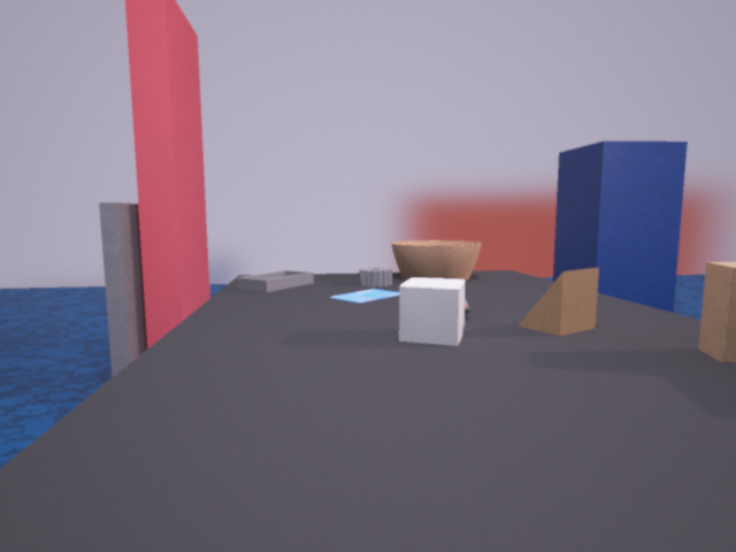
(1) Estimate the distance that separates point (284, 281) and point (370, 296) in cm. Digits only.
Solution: 14.3
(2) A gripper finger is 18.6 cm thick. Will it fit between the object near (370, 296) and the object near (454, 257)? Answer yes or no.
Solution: No.
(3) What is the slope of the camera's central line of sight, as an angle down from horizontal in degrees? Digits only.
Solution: 7
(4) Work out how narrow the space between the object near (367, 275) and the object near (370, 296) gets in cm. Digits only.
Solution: 3.1
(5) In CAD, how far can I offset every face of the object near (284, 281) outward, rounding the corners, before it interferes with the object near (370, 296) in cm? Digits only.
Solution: 10.1
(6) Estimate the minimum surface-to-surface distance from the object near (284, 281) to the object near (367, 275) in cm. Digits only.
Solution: 7.4
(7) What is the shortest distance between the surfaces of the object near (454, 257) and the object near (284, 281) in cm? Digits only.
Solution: 13.8
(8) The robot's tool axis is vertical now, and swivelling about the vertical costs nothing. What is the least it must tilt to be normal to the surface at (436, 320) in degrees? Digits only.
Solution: 90
